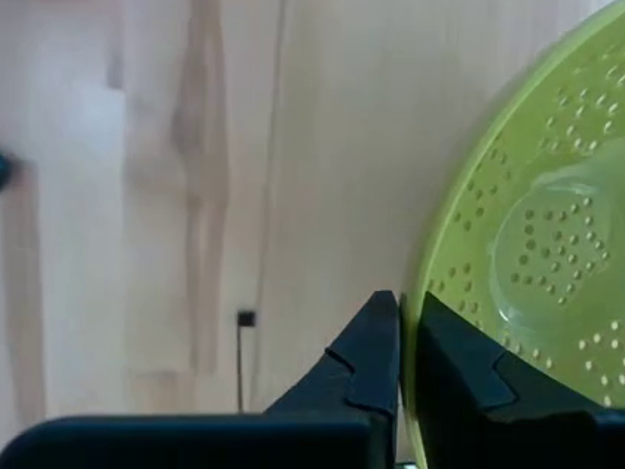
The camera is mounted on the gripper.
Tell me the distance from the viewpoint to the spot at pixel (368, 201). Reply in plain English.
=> Somewhere near 315 mm.
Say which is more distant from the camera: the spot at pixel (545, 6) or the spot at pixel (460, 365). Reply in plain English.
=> The more distant is the spot at pixel (545, 6).
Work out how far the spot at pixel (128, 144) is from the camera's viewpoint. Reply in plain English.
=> Close to 286 mm.
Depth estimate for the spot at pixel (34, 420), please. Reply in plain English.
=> That's 313 mm.
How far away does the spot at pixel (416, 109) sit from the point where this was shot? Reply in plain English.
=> Roughly 307 mm from the viewpoint.
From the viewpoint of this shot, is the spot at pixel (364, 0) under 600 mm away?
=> yes
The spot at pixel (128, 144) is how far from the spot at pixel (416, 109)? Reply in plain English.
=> Just about 174 mm.
